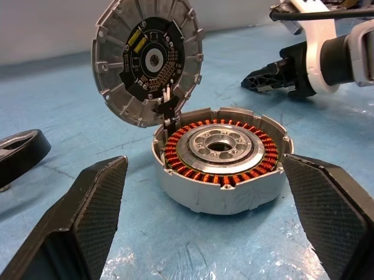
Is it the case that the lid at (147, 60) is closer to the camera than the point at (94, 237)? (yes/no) No.
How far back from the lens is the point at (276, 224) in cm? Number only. 14.1
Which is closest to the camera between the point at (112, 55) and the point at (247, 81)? point at (112, 55)
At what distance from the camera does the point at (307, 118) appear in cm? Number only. 25.3
